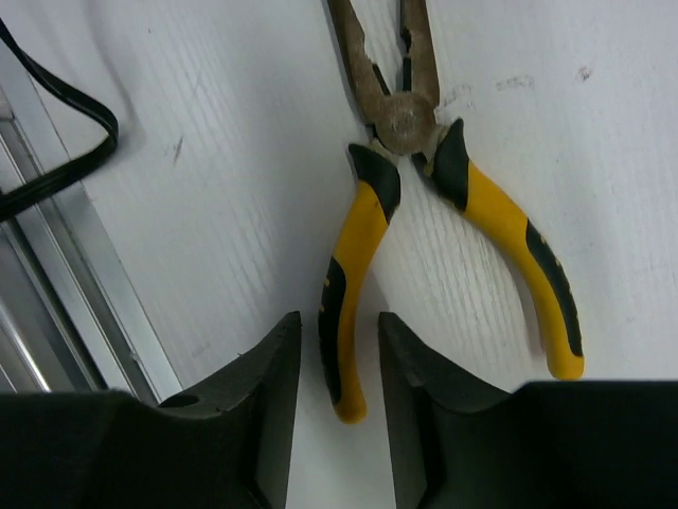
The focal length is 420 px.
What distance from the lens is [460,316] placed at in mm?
150

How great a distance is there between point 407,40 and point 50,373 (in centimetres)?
17.0

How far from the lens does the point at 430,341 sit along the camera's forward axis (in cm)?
15.3

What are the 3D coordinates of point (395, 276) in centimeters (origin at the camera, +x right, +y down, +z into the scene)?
(1.8, 0.7, 14.7)

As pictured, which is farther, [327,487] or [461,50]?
[327,487]

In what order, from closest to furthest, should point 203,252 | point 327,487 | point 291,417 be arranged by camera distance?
point 291,417, point 203,252, point 327,487

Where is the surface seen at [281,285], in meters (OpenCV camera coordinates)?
(-0.022, 0.010, 0.147)

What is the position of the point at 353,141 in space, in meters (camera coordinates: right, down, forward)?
(0.003, -0.038, 0.135)

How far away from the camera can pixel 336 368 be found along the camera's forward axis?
0.143 meters

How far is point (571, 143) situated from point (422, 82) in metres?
0.055

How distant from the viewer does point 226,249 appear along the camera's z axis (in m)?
0.144

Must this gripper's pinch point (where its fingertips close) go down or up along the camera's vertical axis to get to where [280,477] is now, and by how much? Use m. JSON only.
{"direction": "down", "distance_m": 0.032}

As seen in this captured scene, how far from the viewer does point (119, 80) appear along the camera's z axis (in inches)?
5.18

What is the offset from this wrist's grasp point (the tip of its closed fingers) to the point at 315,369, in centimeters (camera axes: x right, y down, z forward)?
(-0.9, 1.8, 0.6)

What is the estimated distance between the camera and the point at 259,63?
5.14 inches

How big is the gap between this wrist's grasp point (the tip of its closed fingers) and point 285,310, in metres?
0.020

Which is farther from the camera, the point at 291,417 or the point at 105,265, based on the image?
the point at 105,265

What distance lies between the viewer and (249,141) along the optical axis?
0.136 meters

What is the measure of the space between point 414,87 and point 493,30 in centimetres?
3.2

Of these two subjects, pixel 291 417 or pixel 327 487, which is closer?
pixel 291 417

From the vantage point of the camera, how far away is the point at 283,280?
0.147 m

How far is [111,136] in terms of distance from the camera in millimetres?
132

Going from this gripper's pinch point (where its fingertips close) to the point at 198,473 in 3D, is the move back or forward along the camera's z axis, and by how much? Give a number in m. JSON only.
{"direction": "back", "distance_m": 0.094}

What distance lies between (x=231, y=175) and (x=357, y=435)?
108mm

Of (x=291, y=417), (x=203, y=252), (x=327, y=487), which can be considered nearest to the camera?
(x=291, y=417)

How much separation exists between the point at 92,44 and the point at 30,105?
2.9cm

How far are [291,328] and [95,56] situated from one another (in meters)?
0.105
